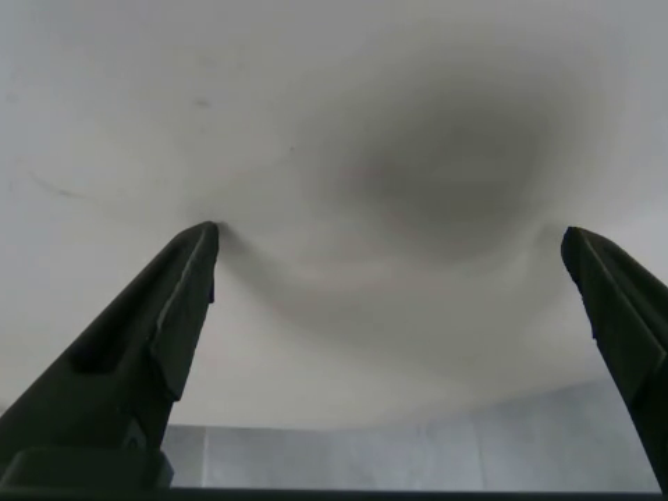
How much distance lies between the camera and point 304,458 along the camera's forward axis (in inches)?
31.86

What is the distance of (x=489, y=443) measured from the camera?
63.0 cm

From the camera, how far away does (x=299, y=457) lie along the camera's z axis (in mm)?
816

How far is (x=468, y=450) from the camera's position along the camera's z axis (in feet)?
2.117

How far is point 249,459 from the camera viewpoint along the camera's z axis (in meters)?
0.868

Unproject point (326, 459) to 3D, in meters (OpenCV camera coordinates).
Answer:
(-0.012, 0.359, 0.781)

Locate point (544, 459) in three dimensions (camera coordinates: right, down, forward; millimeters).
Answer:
(279, 277, 583)

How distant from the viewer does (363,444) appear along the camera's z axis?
744 mm

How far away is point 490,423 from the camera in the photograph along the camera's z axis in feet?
2.094

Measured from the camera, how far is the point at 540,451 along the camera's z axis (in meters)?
0.589

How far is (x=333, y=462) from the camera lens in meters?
0.772

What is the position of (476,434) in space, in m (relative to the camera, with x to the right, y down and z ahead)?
(0.206, 0.266, 0.643)
